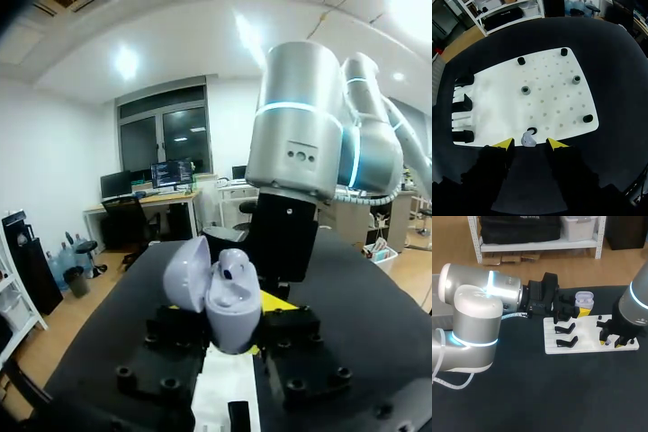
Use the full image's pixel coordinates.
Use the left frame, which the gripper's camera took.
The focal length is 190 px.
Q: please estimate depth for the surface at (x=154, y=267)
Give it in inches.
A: Somewhere near 20.1 inches.
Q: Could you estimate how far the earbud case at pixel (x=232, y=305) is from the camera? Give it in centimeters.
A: I'd say 8.2 centimeters.
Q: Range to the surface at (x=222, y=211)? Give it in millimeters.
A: The depth is 2476 millimeters.
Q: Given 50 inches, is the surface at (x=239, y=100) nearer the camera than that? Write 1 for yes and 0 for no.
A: 0
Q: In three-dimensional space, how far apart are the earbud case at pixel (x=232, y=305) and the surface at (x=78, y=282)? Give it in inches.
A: Roughly 80.3 inches.
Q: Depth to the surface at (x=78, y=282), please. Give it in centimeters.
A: Approximately 144.3 centimeters.
